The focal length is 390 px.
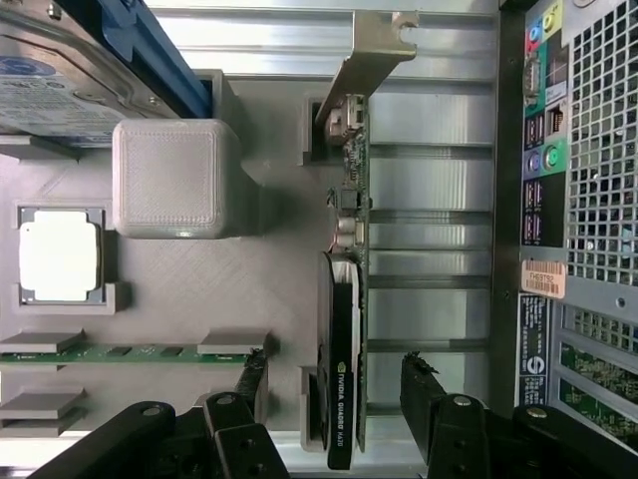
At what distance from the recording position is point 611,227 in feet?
0.519

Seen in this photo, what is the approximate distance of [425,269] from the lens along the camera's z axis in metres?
0.242

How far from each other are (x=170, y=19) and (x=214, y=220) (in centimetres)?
20.3

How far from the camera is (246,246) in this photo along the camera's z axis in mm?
234

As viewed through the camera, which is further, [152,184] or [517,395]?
[517,395]

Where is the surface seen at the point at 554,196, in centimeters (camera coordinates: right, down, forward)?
(11.8, -2.4, 19.4)

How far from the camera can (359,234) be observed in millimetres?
157

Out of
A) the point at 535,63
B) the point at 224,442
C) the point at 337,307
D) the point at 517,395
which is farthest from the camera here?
the point at 517,395

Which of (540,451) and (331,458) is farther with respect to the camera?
(331,458)

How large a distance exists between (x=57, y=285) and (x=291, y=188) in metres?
0.142

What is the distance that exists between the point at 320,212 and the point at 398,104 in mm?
81

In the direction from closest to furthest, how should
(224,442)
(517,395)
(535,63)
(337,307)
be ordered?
1. (224,442)
2. (337,307)
3. (535,63)
4. (517,395)

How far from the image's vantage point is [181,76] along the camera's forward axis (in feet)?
0.516

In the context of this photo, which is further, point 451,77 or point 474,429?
point 451,77

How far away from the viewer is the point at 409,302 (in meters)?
0.242

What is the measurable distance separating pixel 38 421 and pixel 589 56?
0.330m

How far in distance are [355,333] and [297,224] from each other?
9.4 centimetres

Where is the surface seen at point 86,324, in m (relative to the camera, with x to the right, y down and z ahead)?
(-0.138, 0.048, 0.231)

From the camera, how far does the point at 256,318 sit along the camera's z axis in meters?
0.235

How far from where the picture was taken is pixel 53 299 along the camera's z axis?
21.7 centimetres

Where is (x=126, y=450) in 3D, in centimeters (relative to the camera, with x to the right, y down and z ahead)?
(-4.0, 4.3, 8.0)

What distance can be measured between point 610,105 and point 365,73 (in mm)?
109

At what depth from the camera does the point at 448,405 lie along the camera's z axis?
100 mm
